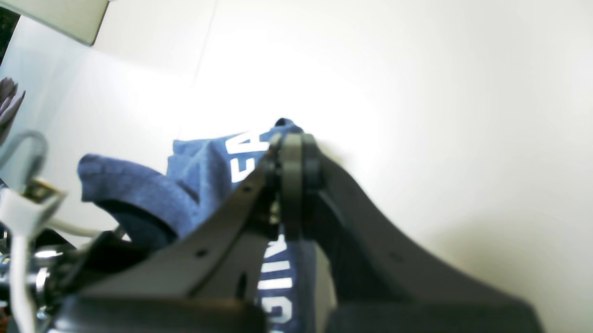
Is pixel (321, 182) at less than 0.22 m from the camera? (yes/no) Yes
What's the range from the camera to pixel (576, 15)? Approximately 17.8 cm
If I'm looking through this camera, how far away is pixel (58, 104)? Approximately 50.8 cm
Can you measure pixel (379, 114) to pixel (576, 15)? Approximately 15.1 cm
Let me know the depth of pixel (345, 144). Approximately 23.5 cm
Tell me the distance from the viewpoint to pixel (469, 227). Approximately 18.2 cm
